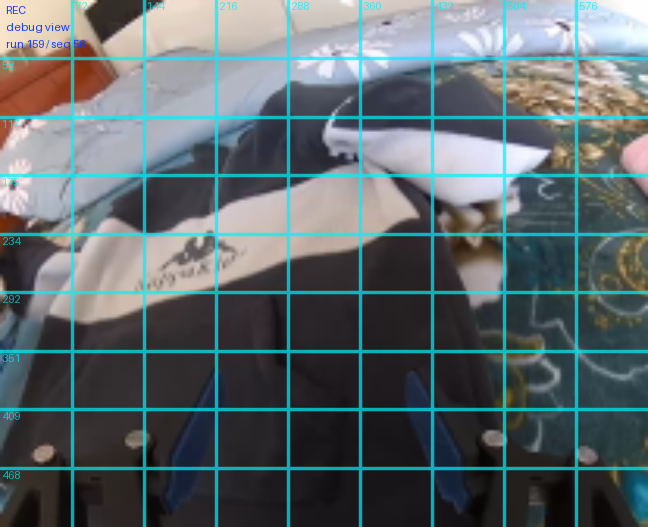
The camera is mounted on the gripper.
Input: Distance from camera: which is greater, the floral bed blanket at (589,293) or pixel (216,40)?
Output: pixel (216,40)
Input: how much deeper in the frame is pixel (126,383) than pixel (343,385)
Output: 46 mm
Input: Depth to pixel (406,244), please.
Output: 200 mm
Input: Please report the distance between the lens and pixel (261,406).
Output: 161 mm
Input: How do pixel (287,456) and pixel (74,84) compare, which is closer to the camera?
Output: pixel (287,456)
